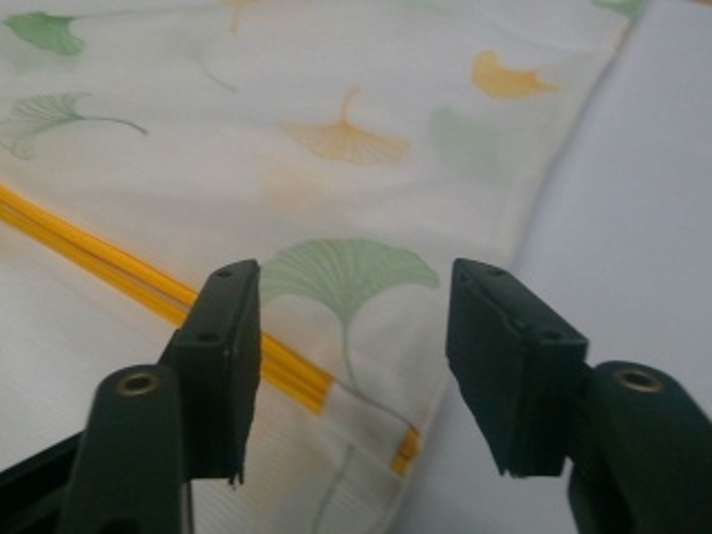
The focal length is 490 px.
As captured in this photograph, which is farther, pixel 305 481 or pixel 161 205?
pixel 161 205

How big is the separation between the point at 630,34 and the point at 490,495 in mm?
293

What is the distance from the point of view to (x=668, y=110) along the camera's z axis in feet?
0.852

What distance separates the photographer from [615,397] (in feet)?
0.215

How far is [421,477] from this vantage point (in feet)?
0.408

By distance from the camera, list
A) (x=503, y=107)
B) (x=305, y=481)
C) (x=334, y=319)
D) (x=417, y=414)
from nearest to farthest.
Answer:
(x=305, y=481) → (x=417, y=414) → (x=334, y=319) → (x=503, y=107)

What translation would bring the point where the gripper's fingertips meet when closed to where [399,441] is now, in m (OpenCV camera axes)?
(0.012, 0.039, 0.013)

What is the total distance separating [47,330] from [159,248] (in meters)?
0.047

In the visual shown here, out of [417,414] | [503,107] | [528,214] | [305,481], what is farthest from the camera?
[503,107]

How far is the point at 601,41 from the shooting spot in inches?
11.79

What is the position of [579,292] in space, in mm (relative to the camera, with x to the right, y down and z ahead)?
(82, 9, 185)

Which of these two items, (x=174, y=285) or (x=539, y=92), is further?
(x=539, y=92)

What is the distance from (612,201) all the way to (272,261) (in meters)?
0.147

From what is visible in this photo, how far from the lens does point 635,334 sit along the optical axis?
0.583ft

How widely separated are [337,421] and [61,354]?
9.2cm

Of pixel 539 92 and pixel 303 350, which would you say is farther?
pixel 539 92

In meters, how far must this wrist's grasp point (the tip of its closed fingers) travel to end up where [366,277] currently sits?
0.064

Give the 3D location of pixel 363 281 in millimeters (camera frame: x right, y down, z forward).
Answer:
(2, 5, 175)

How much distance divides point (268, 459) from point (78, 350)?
76 mm

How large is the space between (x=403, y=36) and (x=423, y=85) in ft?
0.156

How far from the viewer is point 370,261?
0.595 ft

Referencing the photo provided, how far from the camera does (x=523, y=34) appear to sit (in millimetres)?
297

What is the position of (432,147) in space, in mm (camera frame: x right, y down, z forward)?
(35, -55, 226)

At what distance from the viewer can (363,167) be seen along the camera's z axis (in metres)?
0.213

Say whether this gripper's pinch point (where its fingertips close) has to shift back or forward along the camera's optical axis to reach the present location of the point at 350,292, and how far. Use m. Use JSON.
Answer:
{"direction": "forward", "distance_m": 0.058}

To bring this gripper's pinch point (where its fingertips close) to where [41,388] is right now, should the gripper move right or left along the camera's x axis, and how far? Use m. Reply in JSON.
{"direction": "left", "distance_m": 0.094}

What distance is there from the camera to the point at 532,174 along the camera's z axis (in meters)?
0.220
